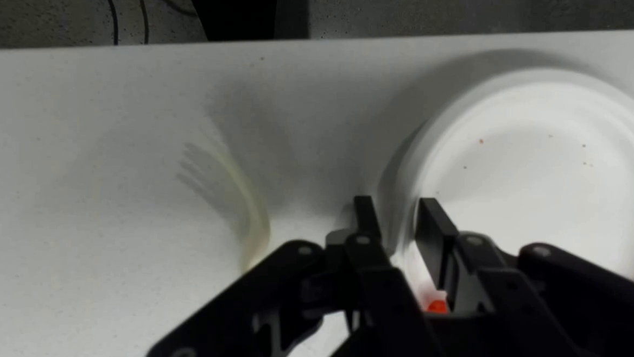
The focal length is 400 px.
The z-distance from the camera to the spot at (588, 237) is nineteen centimetres.
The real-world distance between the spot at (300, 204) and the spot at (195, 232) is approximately four centimetres.
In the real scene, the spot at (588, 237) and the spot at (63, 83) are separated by twenty-four centimetres, point to point.
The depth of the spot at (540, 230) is eighteen centimetres.
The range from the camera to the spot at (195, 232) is sixteen centimetres.
